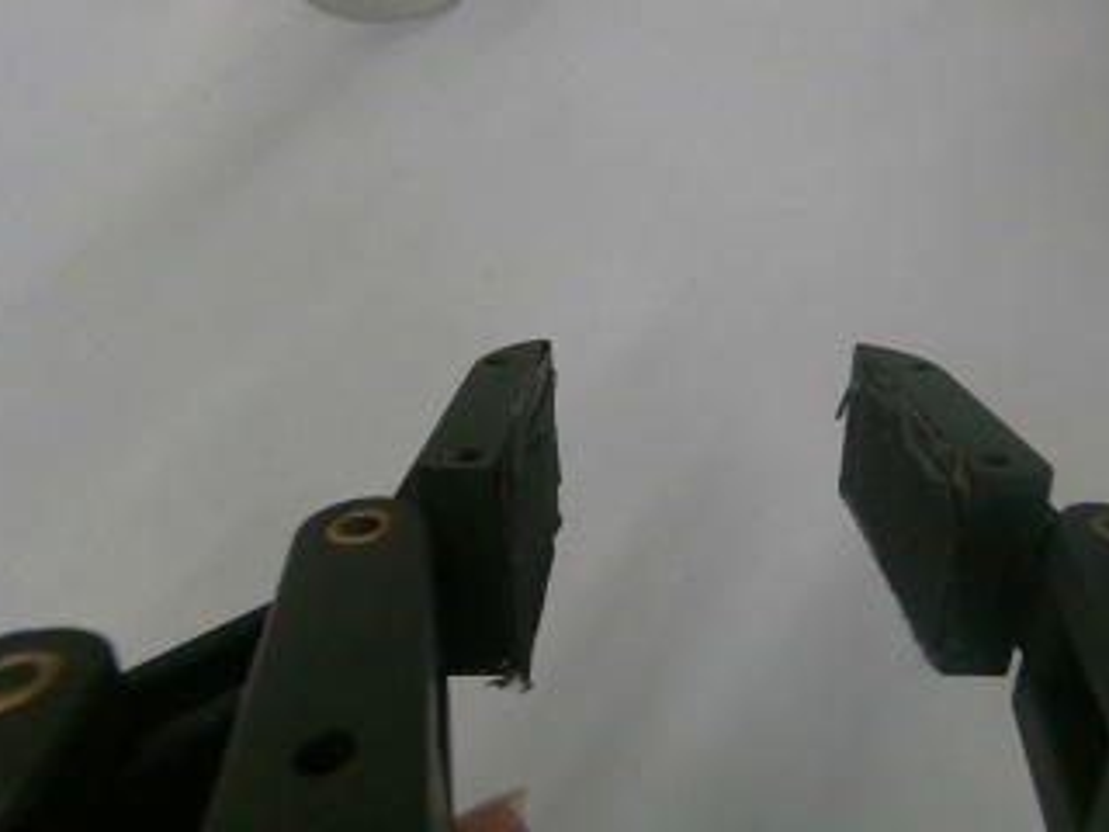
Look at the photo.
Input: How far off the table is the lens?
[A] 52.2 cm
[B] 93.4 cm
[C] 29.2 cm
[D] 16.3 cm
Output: [D] 16.3 cm
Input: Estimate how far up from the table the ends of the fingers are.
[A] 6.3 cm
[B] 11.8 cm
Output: [A] 6.3 cm
